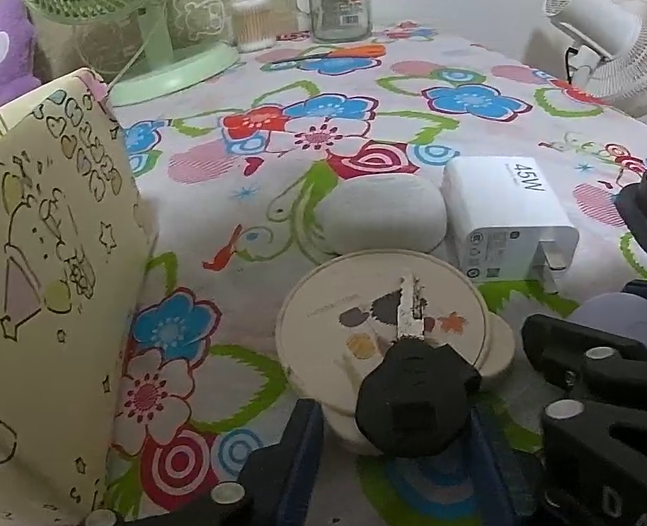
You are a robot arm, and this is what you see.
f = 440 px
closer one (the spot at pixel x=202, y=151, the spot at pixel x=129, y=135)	The spot at pixel x=202, y=151.
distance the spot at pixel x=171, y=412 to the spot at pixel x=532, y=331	124 mm.
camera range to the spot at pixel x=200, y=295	181 mm.
